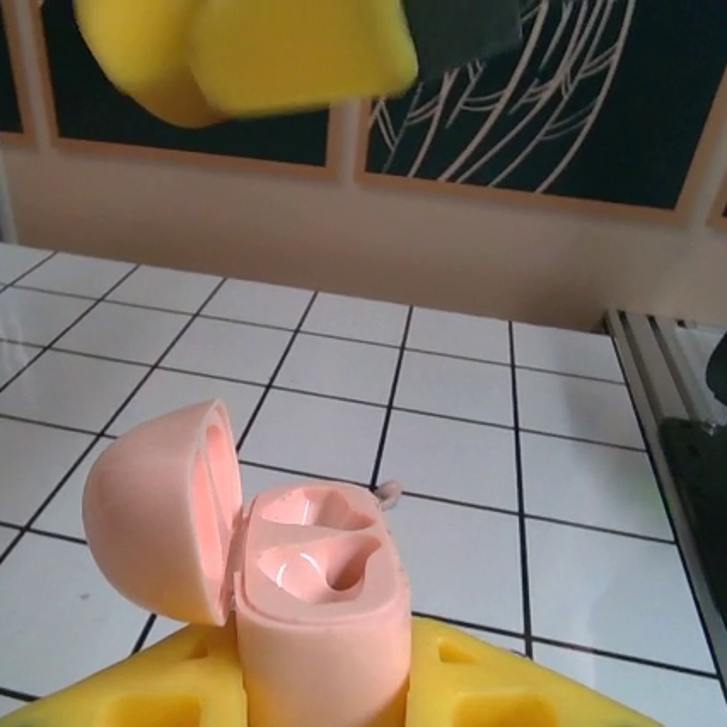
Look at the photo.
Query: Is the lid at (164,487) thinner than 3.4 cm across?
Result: yes
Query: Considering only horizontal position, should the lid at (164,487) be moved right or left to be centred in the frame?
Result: right
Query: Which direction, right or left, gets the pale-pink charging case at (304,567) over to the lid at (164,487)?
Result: left
